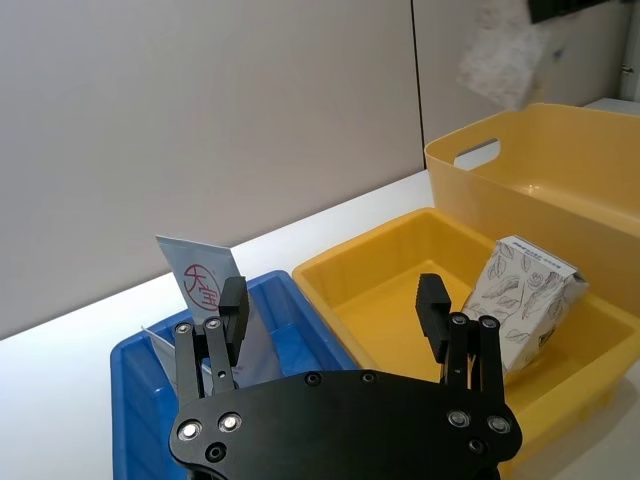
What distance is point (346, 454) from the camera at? 4.0 inches.
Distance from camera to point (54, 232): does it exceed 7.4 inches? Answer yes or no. Yes.
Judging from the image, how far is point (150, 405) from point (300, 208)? 13.8 inches.
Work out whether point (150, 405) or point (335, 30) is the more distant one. Point (335, 30).
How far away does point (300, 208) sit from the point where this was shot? 24.3 inches.
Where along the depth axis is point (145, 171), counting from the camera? 19.1 inches.
